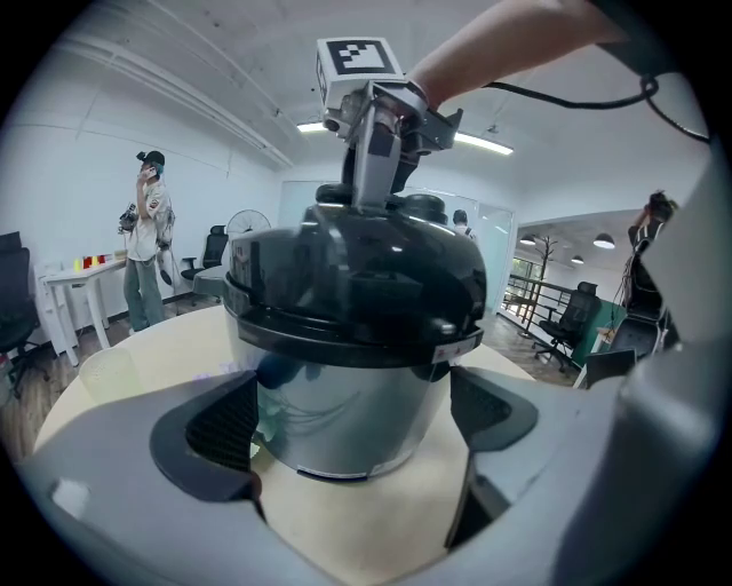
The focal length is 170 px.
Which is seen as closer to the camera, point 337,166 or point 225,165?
point 225,165

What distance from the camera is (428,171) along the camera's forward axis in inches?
128.78

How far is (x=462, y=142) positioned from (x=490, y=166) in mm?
854

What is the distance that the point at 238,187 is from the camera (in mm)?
2690

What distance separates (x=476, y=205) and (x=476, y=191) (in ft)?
1.09

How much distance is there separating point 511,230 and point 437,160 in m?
2.40

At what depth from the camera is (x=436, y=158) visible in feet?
10.36

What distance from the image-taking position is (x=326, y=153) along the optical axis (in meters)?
3.43

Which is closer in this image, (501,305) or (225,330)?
(225,330)

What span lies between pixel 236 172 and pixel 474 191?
507.1 centimetres

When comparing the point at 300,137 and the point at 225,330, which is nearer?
the point at 225,330

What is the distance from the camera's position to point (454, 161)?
3.11 meters

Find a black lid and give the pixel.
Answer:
(355, 286)

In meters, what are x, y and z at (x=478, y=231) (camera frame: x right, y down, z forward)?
(2.662, -1.367, 3.433)

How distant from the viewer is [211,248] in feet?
7.41

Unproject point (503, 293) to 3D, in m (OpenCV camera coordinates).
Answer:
(3.480, 0.067, 3.580)

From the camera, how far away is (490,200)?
10.531 ft

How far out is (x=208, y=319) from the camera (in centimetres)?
42.3
